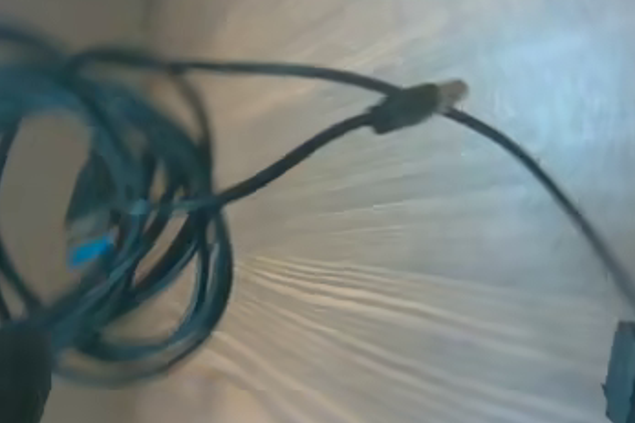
1. Quick check: fingertips to the small plug, along the approach axis, how far?
(A) 226 mm
(B) 442 mm
(C) 863 mm
(A)
2. What lateral offset separates the small plug from the gripper's fingertips?
(A) right: 47 mm
(B) left: 47 mm
(A)
